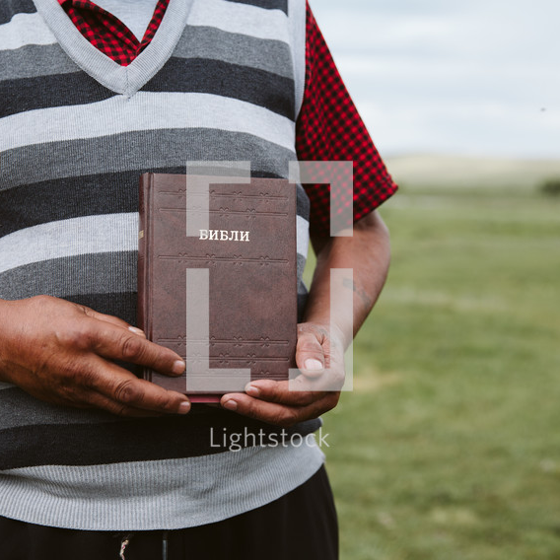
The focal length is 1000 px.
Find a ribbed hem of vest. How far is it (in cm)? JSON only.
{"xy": [141, 490], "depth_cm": 97.0}
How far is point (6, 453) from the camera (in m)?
0.967
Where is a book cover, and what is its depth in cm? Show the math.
Location: (219, 280)
Endpoints: (211, 185), (229, 390)
Size in the image = sqrt((229 - 211)^2 + (390 - 185)^2) = 206 px
True size: about 19.3 cm
Depth = focal length * true size / size in the image = 1000 * 19.3 / 206 = 93.7 cm
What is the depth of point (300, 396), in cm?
94.9
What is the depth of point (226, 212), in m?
0.941
